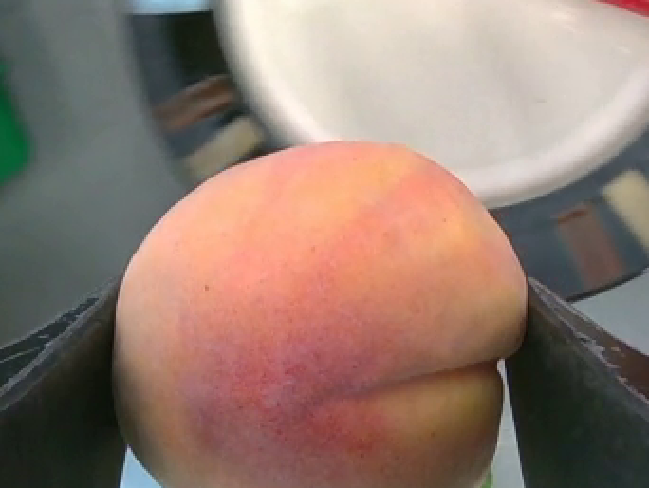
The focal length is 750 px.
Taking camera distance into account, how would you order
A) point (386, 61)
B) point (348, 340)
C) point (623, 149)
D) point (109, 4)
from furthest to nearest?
point (109, 4), point (386, 61), point (623, 149), point (348, 340)

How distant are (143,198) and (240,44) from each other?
0.246 ft

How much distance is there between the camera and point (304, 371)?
10.0 cm

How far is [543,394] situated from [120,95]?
221 mm

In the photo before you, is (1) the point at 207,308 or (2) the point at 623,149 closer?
(1) the point at 207,308

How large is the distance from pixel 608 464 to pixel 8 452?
70 mm

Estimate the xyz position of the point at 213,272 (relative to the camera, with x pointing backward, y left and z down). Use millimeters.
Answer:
(-106, 16, 4)

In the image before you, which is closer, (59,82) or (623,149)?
(623,149)

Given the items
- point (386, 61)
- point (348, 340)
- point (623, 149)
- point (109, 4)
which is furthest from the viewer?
point (109, 4)

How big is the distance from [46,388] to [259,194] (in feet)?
0.129

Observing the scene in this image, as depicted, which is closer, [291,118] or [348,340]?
[348,340]

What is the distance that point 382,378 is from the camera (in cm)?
10.1

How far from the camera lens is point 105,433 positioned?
11.9 cm

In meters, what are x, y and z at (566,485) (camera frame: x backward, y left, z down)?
(-0.108, -0.035, 0.035)

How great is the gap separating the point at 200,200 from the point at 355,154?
0.025m

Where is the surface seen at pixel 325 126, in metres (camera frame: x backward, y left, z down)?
(-0.252, 0.000, -0.040)

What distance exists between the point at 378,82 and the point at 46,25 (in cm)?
14.5

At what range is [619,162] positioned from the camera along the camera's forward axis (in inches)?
8.57

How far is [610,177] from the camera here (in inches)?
8.60

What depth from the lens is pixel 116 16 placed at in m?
0.286

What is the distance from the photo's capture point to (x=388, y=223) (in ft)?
0.351

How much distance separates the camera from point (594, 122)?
0.222 m

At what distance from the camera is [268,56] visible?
25.5cm
